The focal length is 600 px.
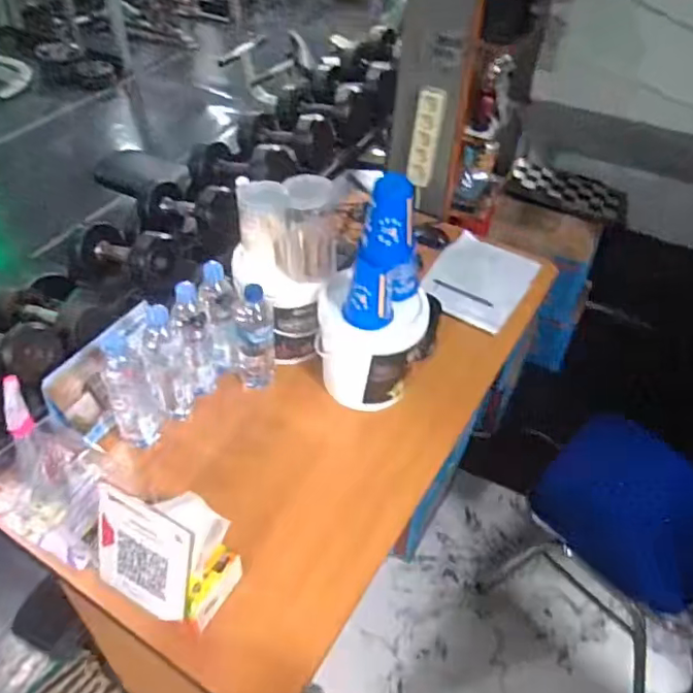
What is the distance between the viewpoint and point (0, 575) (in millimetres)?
1767

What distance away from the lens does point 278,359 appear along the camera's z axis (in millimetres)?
1238

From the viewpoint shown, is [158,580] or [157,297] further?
[157,297]

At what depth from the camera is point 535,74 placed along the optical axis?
6.940 feet

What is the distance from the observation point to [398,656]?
162.5cm

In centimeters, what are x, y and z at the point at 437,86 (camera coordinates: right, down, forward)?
(23.9, -68.2, 156.2)

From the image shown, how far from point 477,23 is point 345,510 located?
46.62 inches

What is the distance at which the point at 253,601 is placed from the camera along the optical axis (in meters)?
0.866

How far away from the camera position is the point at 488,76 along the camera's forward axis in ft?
5.334

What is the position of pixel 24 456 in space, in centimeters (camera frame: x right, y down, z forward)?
(-52.7, 18.0, 97.6)

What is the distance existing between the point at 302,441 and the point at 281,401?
104 mm

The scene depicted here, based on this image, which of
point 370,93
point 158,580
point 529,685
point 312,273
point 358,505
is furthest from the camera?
point 370,93

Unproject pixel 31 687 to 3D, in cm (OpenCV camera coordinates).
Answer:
(-84.1, 91.0, 159.2)

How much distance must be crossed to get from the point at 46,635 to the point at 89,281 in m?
1.023

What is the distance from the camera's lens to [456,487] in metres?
1.990

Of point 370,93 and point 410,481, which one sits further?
point 370,93

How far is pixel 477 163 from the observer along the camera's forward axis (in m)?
1.775

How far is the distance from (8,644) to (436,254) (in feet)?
5.167

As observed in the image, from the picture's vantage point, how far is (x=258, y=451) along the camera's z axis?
3.664ft

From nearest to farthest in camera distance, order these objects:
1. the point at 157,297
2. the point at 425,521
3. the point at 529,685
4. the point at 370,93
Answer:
the point at 157,297, the point at 529,685, the point at 425,521, the point at 370,93

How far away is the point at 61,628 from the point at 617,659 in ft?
5.103

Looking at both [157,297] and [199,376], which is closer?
[199,376]

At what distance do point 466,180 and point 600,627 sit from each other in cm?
135.1
